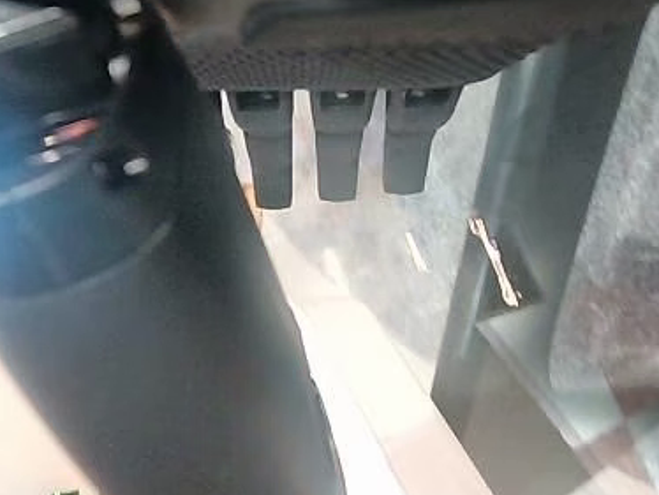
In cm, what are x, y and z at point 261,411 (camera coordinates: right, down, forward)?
(-1.3, 3.0, 9.8)

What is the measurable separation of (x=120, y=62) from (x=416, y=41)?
0.123ft

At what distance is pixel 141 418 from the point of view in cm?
8.6

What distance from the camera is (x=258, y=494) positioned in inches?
4.03

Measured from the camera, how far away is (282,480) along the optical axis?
0.105m

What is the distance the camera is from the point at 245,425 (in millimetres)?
96

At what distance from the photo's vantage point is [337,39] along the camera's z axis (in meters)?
0.066

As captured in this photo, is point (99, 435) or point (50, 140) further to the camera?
point (99, 435)

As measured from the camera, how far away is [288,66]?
0.258ft

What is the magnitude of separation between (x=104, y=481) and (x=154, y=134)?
66mm

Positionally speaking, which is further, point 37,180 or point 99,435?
point 99,435

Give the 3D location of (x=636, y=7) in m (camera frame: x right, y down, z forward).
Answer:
(0.035, -0.027, 0.063)

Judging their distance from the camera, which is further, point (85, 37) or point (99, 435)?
point (99, 435)

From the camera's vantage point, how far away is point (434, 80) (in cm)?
9.4

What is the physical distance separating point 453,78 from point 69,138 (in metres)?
0.064

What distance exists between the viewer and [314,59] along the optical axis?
0.248ft

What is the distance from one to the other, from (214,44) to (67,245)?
1.25 inches

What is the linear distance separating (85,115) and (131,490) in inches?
2.69

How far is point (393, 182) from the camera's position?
13.5 cm

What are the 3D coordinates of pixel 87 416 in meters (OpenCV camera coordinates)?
(-0.039, 0.027, 0.084)
